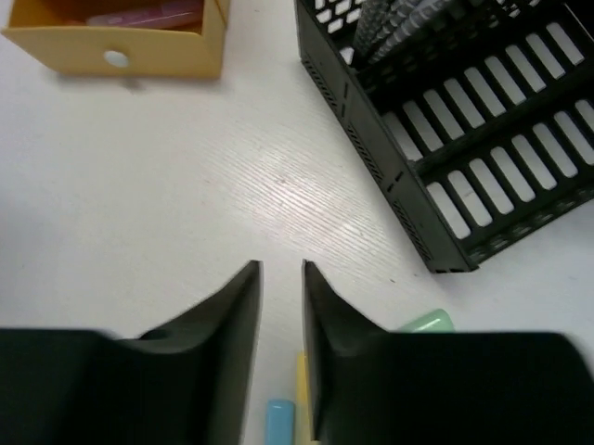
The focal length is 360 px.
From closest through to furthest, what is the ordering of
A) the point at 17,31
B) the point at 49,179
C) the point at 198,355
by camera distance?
the point at 198,355 → the point at 17,31 → the point at 49,179

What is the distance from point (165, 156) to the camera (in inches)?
14.51

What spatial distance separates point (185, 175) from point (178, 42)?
4.77 inches

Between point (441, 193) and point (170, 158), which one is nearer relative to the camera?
point (441, 193)

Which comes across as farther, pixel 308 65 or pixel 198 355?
pixel 308 65

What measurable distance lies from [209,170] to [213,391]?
0.31 metres

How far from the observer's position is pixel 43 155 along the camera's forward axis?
1.238 feet

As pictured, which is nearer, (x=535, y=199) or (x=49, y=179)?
(x=535, y=199)

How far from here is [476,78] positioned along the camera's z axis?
1.162 feet

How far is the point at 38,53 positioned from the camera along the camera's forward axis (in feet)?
1.15

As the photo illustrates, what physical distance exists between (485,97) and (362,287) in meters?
0.22

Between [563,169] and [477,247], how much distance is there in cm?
11.5

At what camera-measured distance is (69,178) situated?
1.220ft

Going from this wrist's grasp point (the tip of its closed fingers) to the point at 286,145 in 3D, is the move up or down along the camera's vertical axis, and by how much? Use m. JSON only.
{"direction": "up", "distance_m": 0.099}

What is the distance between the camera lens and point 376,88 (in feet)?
1.06

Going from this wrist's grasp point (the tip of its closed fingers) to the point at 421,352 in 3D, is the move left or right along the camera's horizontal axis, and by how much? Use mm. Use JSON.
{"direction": "right", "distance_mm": 18}

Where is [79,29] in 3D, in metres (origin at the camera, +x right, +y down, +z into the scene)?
(-0.191, -0.174, 0.314)

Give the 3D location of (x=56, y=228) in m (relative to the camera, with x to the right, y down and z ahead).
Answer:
(-0.245, 0.001, 0.365)

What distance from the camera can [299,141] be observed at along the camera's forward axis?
362 mm

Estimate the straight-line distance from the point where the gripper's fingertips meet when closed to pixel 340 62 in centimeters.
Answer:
18.8

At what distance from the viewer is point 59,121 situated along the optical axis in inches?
15.02

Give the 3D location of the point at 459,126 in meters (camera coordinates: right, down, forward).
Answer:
(0.158, -0.099, 0.351)

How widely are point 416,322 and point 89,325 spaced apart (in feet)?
1.01

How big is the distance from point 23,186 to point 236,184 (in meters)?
0.23

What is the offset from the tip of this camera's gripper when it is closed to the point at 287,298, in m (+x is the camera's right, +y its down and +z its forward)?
(-0.003, 0.049, 0.191)

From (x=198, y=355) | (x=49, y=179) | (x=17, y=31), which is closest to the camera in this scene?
(x=198, y=355)

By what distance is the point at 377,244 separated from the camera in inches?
13.48
